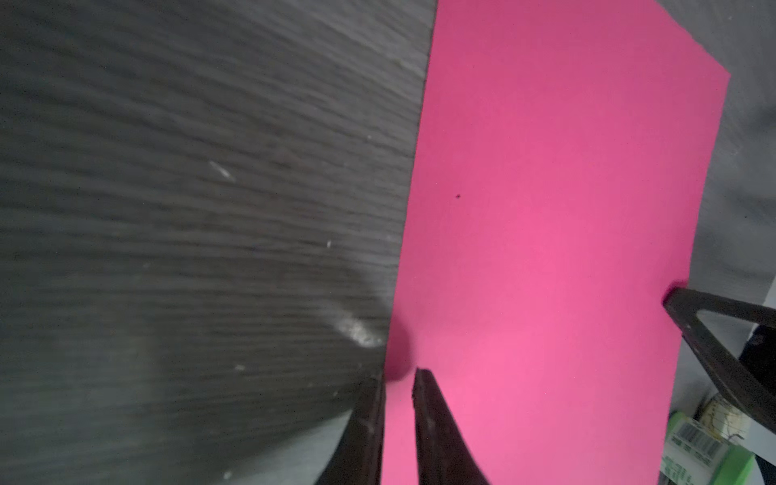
Query: so is the pink paper near x=546, y=210 left of the tool tip or what
Result: No
Query: Question for the scene: gripper goes 8 centimetres ahead in its facing direction — is the pink paper near x=546, y=210 still beyond it?
Result: No
Query: Which way in the onboard image, up or down, gets the tool pointing at the pink paper near x=546, y=210? Answer in a sentence.
Result: To face the pink paper near x=546, y=210 head-on, the arm should shift in its camera frame up.
